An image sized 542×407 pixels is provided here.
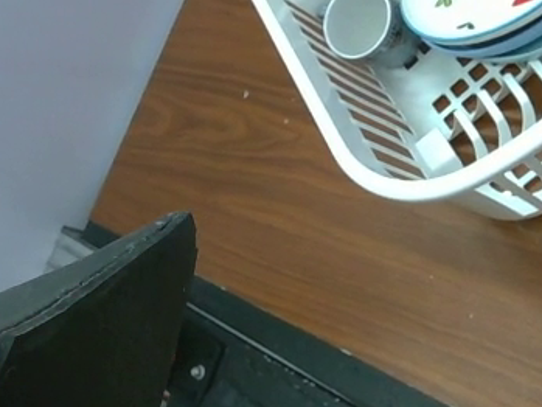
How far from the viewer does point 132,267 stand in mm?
118

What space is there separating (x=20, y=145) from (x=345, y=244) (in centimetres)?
49.8

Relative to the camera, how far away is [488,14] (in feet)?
1.414

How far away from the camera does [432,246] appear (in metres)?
0.519

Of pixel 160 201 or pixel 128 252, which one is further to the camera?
pixel 160 201

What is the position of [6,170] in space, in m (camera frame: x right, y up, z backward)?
(-0.340, 0.046, -0.860)

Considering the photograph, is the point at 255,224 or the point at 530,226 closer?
the point at 530,226

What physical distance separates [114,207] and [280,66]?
1.036 feet

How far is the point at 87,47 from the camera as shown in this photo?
88.1 centimetres

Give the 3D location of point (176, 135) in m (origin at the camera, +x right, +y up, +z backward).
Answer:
(-0.121, 0.090, -0.825)

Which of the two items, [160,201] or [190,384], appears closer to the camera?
[190,384]

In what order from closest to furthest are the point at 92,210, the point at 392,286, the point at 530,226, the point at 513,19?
1. the point at 513,19
2. the point at 530,226
3. the point at 392,286
4. the point at 92,210

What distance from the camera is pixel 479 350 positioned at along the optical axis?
0.466 m

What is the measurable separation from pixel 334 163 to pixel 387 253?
120mm

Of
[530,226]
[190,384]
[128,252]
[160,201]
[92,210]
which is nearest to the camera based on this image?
[128,252]

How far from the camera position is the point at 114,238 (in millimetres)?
855

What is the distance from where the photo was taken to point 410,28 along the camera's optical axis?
52.9cm

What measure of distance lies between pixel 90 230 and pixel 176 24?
317 mm

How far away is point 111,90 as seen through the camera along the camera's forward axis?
0.918m

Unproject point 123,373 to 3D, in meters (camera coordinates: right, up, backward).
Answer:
(-0.025, -0.030, -0.116)

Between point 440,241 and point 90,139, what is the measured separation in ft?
1.910

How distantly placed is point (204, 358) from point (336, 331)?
160 millimetres

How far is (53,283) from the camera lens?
0.104 meters
